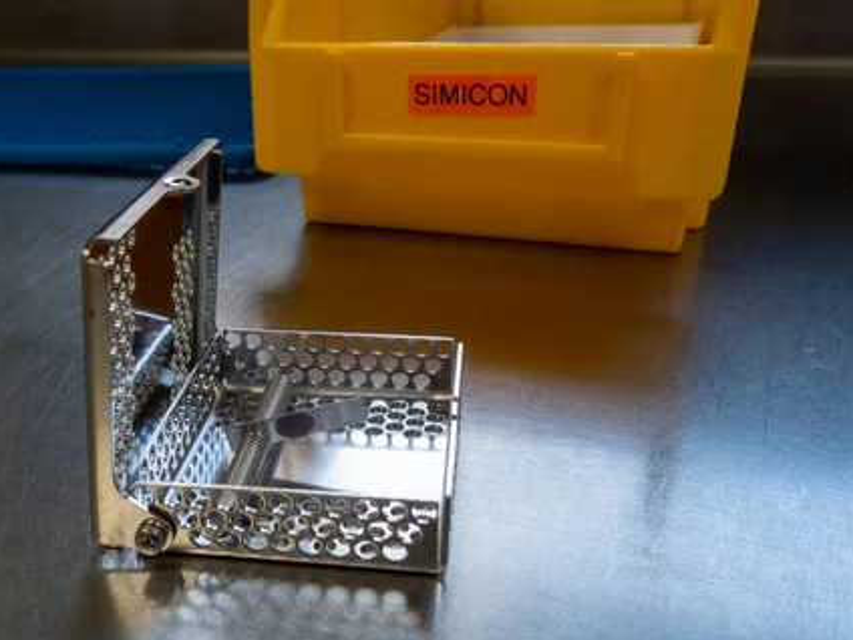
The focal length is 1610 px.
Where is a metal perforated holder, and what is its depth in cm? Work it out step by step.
Position in the image: (252, 407)
Edge pixels: (83, 270), (445, 560)
Size in pixels = √((445 − 83)² + (560 − 270)²) = 464 px
Actual size ≈ 12.3 cm
Distance from the camera = focal length × actual size ÷ size in pixels = 1610 × 12.3 ÷ 464 = 42.7 cm
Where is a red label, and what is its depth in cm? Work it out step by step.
Position in the image: (473, 95)
Edge pixels: (411, 95), (534, 95)
Size in pixels = 534 − 411 = 123 px
Actual size ≈ 4.2 cm
Distance from the camera = focal length × actual size ÷ size in pixels = 1610 × 4.2 ÷ 123 = 55.0 cm
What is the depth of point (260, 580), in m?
0.388
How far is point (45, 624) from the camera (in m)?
0.377
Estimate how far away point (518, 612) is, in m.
0.377
